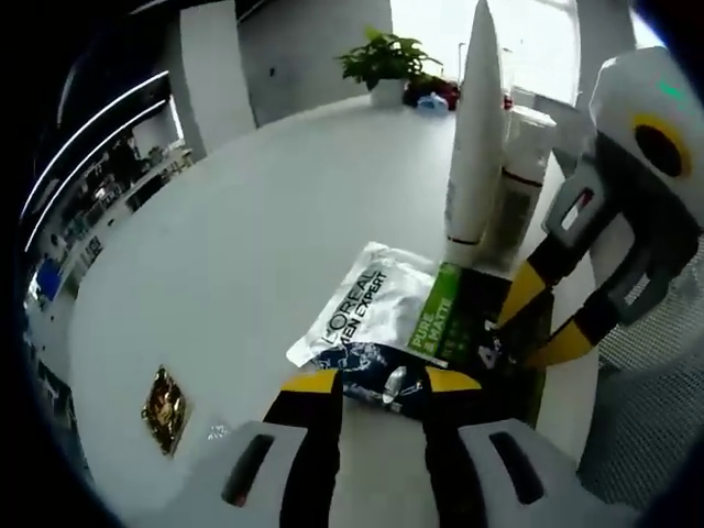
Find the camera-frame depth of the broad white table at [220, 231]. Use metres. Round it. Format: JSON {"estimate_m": 0.25}
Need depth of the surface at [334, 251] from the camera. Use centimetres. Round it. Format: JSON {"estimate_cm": 20}
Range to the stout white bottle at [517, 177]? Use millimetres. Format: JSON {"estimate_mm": 111}
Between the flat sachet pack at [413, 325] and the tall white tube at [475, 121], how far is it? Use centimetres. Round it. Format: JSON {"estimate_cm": 12}
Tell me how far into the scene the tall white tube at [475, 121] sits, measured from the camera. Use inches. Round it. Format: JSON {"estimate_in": 4}
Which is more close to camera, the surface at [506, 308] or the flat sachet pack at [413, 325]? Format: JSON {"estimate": "surface at [506, 308]"}
